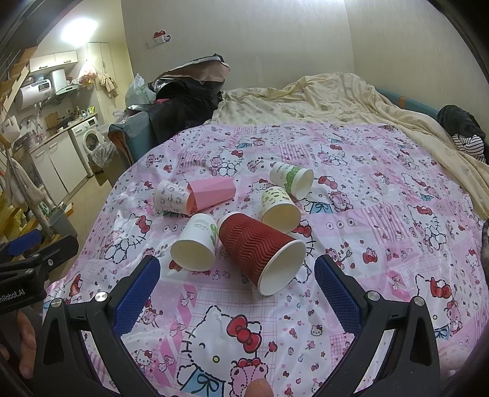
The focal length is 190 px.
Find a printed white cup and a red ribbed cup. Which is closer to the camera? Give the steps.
Printed white cup: at (192, 251), depth ≈ 26.6 cm
Red ribbed cup: at (250, 242), depth ≈ 24.0 cm
Depths: 24.0 < 26.6
Closer: red ribbed cup
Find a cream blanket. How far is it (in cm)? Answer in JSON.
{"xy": [338, 98], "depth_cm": 106.5}
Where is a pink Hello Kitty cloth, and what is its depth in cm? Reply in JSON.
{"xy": [382, 208], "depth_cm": 30.9}
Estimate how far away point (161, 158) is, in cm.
56.1
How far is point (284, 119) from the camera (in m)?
0.892
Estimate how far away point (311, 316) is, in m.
0.206
